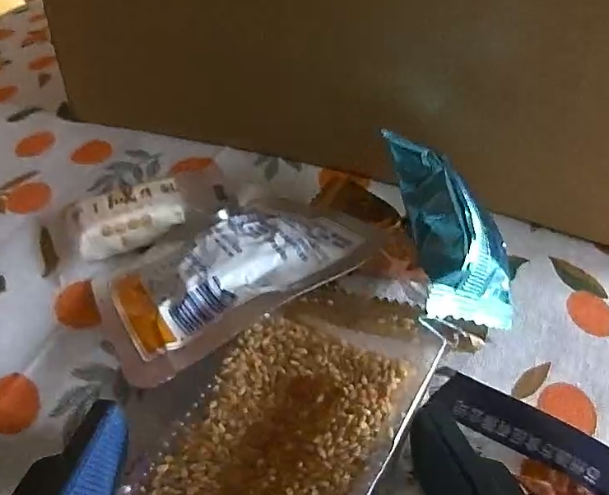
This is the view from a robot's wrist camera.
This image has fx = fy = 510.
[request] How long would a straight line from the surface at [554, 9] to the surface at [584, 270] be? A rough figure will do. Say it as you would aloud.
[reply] ten centimetres
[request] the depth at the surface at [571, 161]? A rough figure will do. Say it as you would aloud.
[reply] sixteen centimetres
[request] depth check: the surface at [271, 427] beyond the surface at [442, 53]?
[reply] no
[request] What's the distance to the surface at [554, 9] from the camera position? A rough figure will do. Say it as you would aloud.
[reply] thirteen centimetres
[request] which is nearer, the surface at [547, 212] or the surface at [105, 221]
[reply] the surface at [105, 221]
